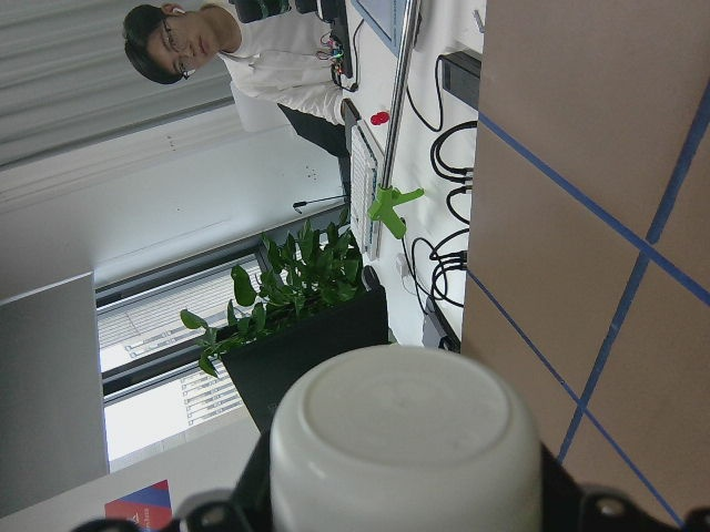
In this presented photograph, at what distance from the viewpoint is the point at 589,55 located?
0.384m

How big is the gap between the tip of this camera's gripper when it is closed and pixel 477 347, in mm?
661

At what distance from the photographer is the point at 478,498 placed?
0.313ft

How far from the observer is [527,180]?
515 millimetres

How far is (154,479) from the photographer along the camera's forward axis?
2484 mm

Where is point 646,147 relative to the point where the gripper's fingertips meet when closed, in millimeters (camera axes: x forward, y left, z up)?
(206, -194, 142)

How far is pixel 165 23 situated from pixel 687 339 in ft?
4.468

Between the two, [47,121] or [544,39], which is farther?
[47,121]

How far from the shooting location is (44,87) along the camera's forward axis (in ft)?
9.744

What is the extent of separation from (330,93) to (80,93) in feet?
7.325

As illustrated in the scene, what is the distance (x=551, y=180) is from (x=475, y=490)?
43.3cm

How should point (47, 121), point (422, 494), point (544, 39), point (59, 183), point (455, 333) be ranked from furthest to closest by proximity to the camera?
point (59, 183), point (47, 121), point (455, 333), point (544, 39), point (422, 494)

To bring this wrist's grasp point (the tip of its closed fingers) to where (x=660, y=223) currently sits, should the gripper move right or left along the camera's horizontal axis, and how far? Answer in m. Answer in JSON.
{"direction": "right", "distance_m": 0.211}

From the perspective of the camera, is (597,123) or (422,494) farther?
(597,123)

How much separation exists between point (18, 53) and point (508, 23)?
324.6 centimetres

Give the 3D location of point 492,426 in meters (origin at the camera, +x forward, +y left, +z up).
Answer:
(0.108, -0.028, -0.033)

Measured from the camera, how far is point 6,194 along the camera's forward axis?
10.530ft

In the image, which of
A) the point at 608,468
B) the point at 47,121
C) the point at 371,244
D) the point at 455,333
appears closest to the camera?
the point at 608,468

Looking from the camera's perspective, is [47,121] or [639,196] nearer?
[639,196]

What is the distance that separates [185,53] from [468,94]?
970 mm

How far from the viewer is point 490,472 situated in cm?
9.9

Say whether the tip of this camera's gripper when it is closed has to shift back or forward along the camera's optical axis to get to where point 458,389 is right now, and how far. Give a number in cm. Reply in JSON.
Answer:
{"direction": "back", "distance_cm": 4.2}

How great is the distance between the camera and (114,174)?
338.5cm

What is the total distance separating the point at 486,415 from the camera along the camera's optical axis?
0.111m

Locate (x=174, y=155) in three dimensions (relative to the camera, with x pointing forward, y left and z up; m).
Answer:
(3.457, 1.223, 0.740)

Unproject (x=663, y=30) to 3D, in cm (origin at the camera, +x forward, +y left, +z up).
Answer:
(32.1, -19.2, 14.8)

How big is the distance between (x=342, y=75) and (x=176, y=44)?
1.608 feet
